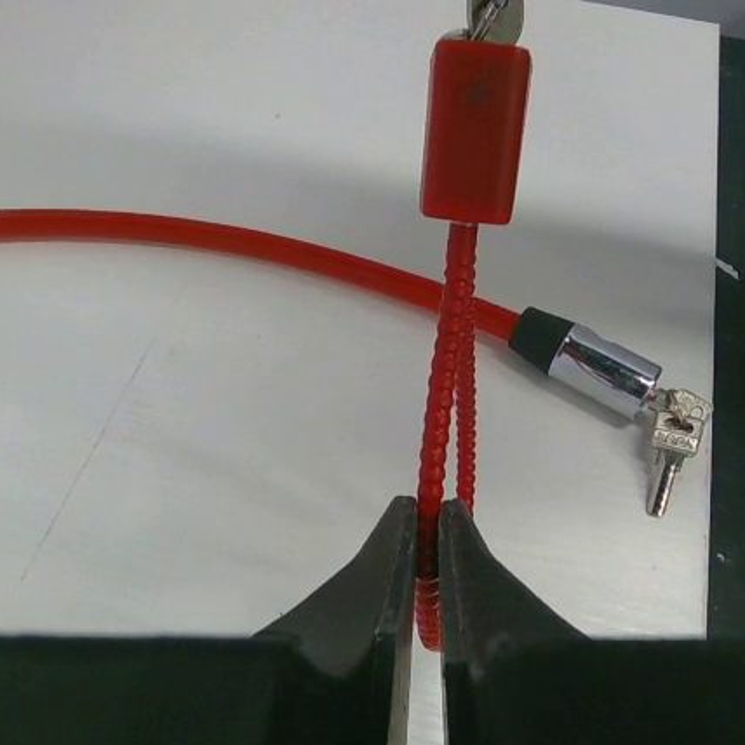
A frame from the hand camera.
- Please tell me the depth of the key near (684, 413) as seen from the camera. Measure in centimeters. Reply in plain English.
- The estimated depth of the key near (684, 413) from the camera is 26.0 cm.
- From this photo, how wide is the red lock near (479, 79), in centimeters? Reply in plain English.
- The red lock near (479, 79) is approximately 1.7 cm in width.
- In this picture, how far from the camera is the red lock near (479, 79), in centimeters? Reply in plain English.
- From the lens, the red lock near (479, 79) is about 11.7 cm away.
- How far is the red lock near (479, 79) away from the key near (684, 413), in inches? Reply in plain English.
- The straight-line distance between the red lock near (479, 79) and the key near (684, 413) is 6.9 in.
